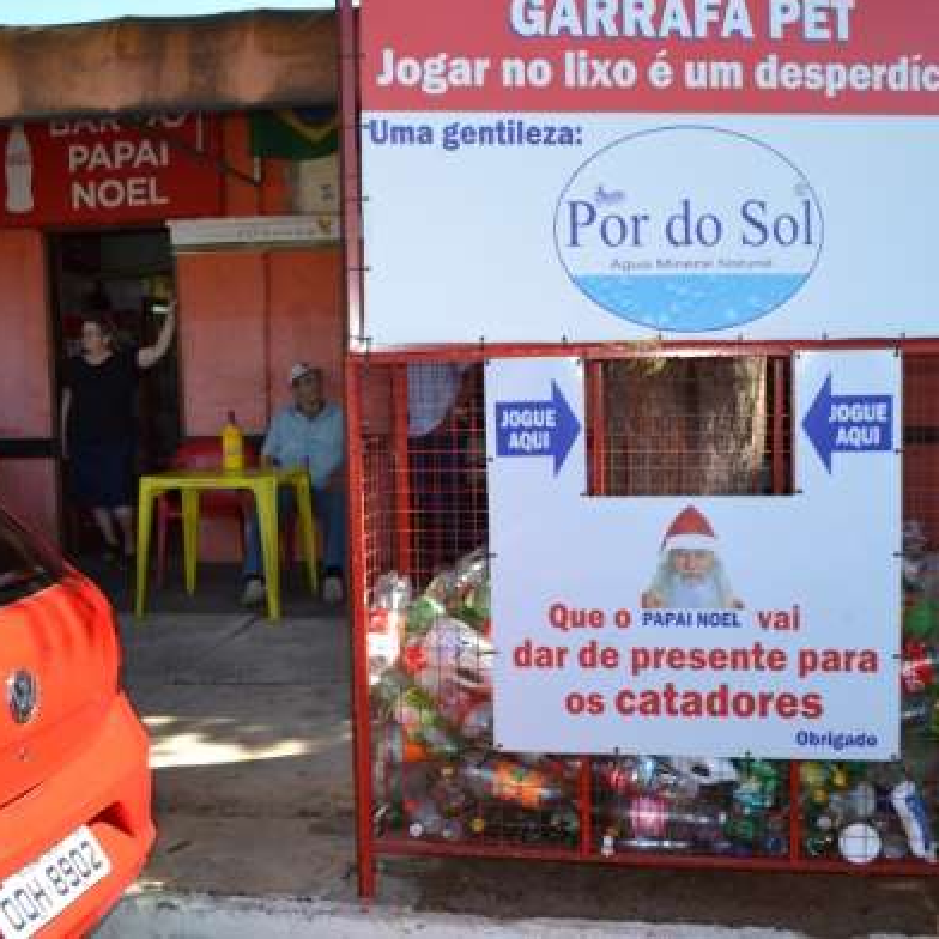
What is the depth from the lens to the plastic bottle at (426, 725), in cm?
356.1
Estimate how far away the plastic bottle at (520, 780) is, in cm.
354.1
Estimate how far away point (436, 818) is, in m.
3.594
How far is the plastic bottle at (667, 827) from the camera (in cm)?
347.3
